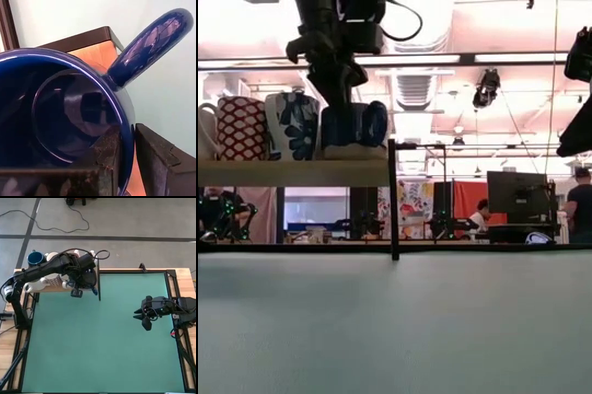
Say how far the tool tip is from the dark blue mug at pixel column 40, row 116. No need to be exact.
about 0.07 metres
